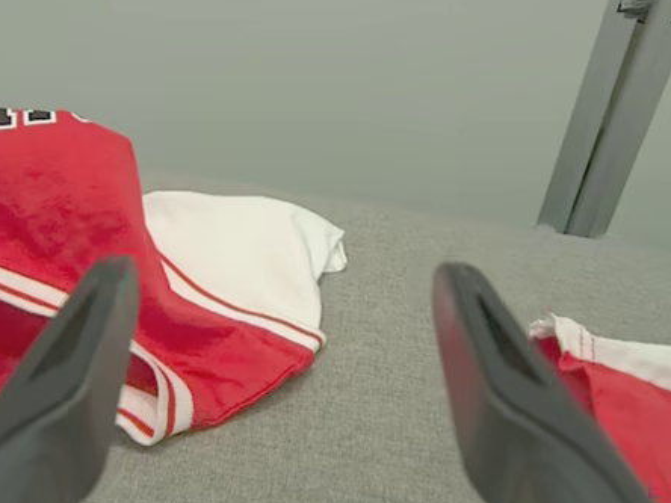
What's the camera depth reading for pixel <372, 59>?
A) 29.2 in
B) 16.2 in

A)

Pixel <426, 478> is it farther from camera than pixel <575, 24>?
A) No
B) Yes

A)

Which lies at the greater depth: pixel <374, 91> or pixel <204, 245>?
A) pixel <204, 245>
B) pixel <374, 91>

B)

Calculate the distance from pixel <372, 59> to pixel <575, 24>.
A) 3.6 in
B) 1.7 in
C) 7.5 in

C)

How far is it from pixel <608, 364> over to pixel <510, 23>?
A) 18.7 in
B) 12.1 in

A)

